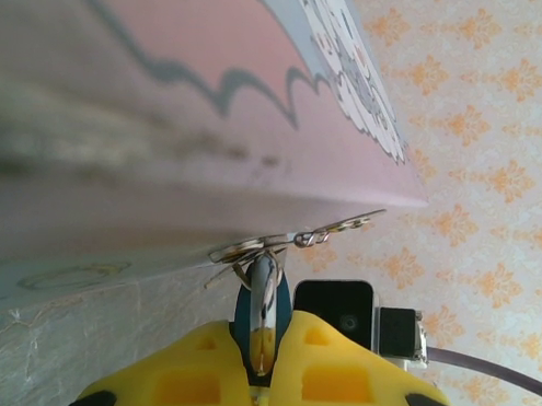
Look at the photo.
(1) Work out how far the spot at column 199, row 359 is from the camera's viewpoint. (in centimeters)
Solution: 7.5 centimeters.
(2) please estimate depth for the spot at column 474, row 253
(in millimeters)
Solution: 605 millimeters.
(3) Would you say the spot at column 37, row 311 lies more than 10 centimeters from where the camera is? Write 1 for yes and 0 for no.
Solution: 1
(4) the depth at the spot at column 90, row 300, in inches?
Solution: 8.1 inches.
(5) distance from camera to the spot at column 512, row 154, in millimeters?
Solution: 599 millimeters.
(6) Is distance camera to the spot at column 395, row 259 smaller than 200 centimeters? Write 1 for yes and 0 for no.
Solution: 1
